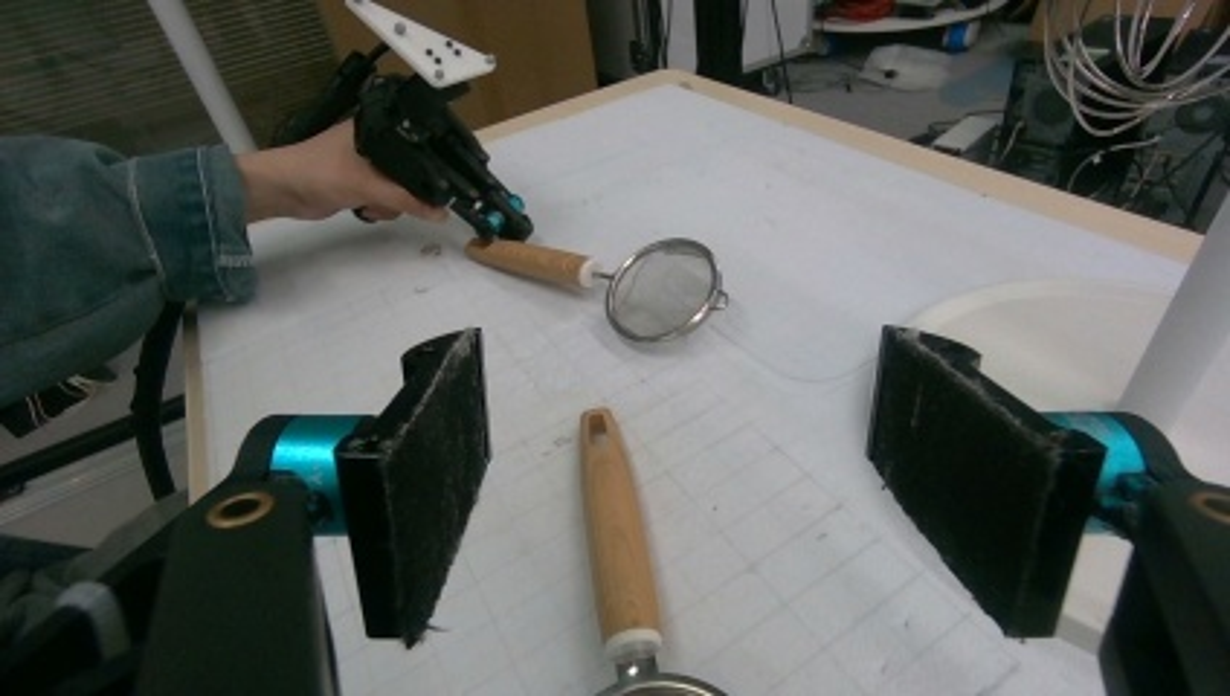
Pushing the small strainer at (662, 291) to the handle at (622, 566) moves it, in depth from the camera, closer
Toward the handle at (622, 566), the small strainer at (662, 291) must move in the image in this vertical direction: down.
